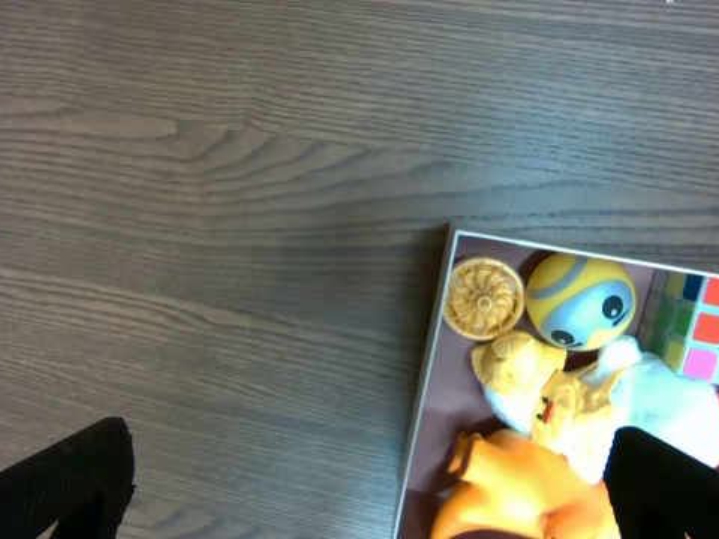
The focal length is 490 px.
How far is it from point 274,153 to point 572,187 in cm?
19.4

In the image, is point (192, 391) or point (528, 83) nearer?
point (528, 83)

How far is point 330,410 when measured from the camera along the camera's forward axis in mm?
343

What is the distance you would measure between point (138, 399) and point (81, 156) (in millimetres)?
180

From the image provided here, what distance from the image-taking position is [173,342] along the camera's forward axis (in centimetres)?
35.4

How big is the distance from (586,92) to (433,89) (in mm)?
93

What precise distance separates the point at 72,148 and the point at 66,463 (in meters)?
0.334

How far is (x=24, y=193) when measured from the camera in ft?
1.174

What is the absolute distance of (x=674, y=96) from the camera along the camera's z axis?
11.22 inches

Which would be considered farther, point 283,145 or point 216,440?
point 216,440

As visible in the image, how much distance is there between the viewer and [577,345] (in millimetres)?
263

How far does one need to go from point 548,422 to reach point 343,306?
146 mm

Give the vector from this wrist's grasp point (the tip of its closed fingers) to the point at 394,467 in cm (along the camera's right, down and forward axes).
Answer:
(2.3, 10.6, 24.6)

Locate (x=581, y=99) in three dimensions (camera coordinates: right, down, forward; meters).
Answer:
(0.137, -0.104, 0.293)

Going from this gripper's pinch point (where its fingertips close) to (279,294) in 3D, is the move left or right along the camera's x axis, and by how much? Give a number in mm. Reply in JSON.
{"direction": "left", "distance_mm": 57}

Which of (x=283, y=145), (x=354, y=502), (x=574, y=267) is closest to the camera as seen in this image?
(x=574, y=267)

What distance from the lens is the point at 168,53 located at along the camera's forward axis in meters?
0.329

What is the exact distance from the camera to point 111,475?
89 mm

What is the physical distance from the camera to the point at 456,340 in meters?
0.323

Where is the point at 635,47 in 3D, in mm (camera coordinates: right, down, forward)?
(166, -134, 285)

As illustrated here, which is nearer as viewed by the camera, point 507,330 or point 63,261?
point 507,330

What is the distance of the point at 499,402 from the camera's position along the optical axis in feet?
0.931

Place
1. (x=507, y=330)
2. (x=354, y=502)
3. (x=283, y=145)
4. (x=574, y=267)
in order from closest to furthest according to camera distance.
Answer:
(x=574, y=267), (x=507, y=330), (x=283, y=145), (x=354, y=502)

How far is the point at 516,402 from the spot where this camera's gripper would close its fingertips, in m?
0.209

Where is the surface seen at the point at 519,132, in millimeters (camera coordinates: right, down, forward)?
(100, -86, 301)

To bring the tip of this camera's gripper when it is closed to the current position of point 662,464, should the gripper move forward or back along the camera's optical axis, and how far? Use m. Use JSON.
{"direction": "back", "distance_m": 0.019}

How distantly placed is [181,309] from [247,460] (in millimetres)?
121
